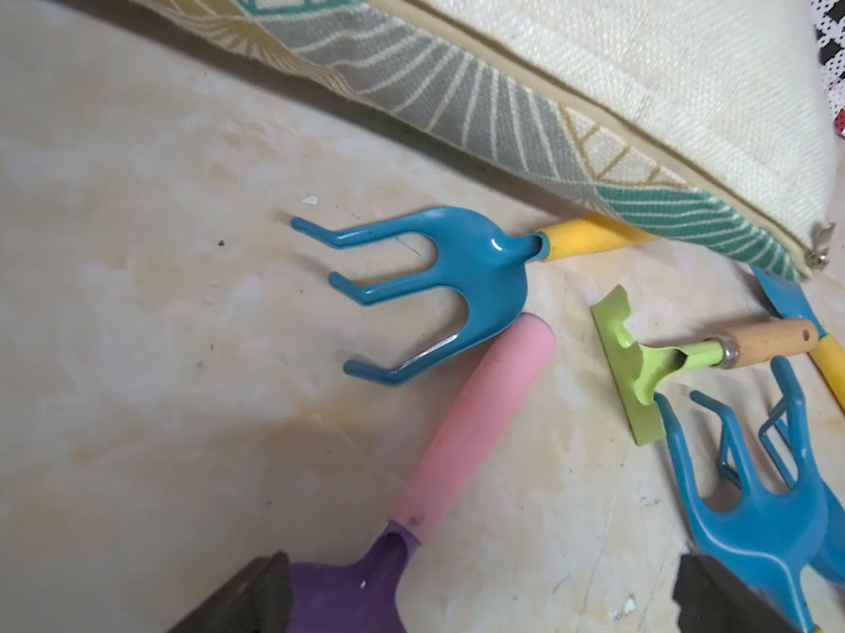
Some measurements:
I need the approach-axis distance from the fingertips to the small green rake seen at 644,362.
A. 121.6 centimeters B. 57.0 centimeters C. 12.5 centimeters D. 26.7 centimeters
C
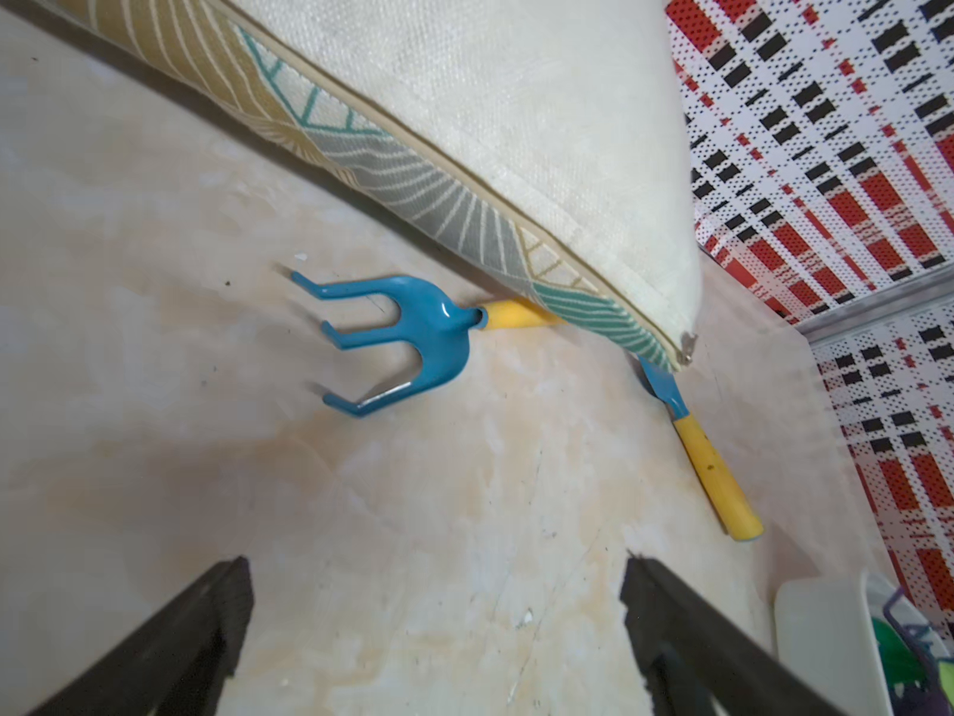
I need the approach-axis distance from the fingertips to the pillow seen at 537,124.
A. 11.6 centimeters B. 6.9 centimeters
A
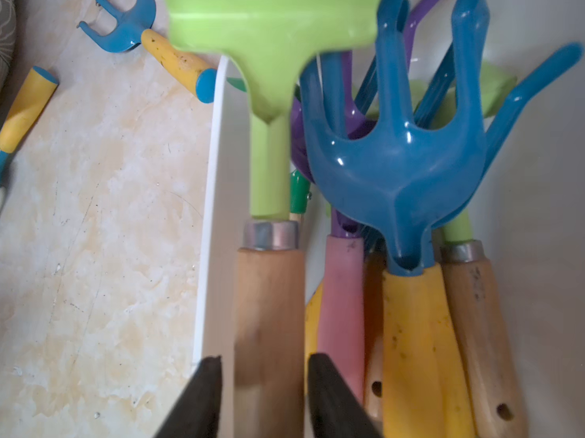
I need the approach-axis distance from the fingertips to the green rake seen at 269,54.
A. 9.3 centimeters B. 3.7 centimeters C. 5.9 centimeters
B
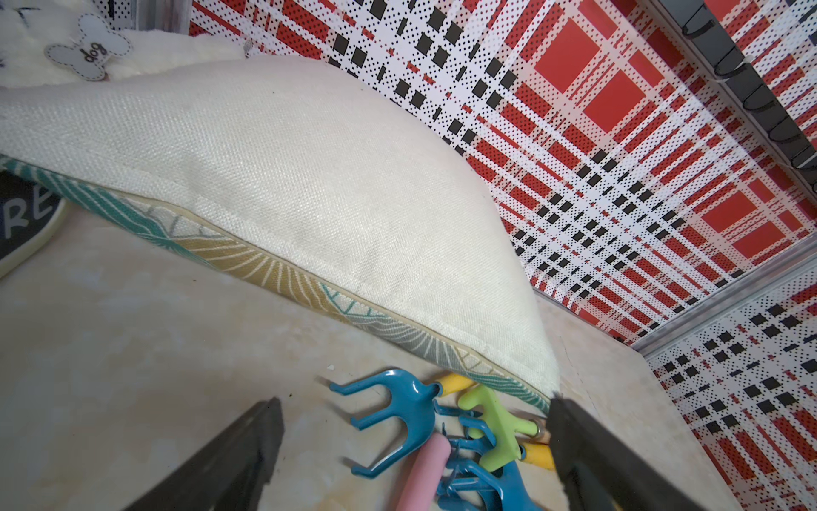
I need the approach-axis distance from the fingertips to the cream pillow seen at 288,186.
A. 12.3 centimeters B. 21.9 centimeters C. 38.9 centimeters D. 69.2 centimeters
A
